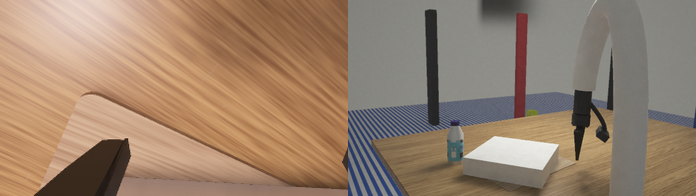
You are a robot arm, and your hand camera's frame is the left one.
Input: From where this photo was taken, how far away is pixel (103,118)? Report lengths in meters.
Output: ~0.152 meters
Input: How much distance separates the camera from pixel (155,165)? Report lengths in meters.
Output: ~0.168 meters
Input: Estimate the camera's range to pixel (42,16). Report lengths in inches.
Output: ~5.0 inches
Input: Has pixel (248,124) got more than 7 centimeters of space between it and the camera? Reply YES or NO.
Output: YES
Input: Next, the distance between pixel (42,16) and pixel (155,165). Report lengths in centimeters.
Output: ~10.0 centimeters
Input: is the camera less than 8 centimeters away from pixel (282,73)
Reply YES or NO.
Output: NO
